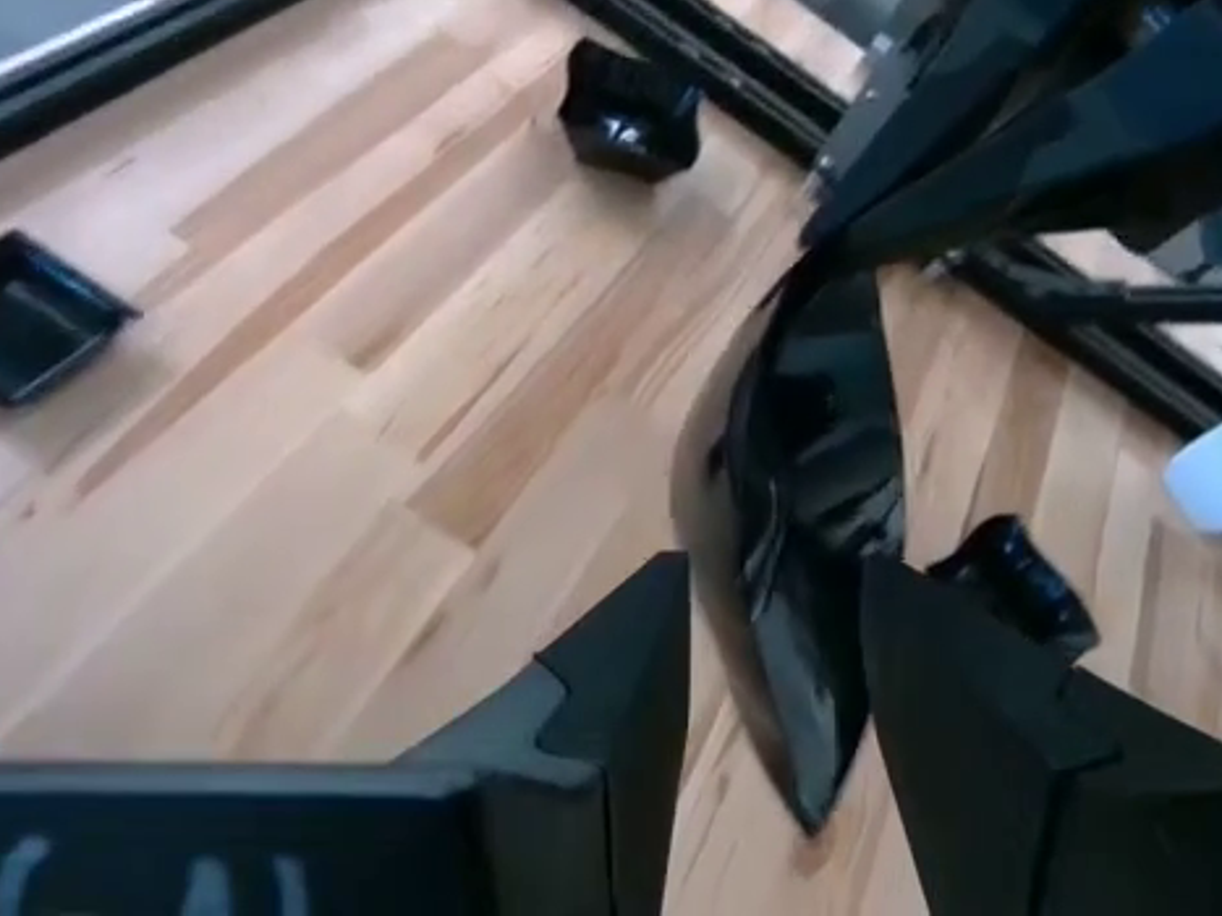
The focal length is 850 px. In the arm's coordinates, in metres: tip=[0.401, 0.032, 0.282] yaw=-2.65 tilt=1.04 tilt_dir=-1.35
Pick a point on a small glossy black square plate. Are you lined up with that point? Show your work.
Small glossy black square plate: at (9, 315)
Going straight down, the gripper lands at: (439, 900)
Offset right in the image: about -0.212 m
Offset up in the image: about 0.194 m
Image right, in the arm's axes = (cos(yaw), sin(yaw)) = (cos(-2.65), sin(-2.65)) = (-0.882, -0.472)
Image up, in the arm's axes = (-sin(yaw), cos(yaw)) = (0.472, -0.882)
Move = offset right * image right + offset up * image up = -0.212 * (-0.882, -0.472) + 0.194 * (0.472, -0.882) = (0.279, -0.071) m
Goal = tip + move = (0.401, 0.032) + (0.279, -0.071) = (0.680, -0.039) m
Distance to move = sqrt(0.279^2 + (-0.071)^2) = 0.288 m
Lined up (within 0.02 m)? 0.288 >= 0.02, so no
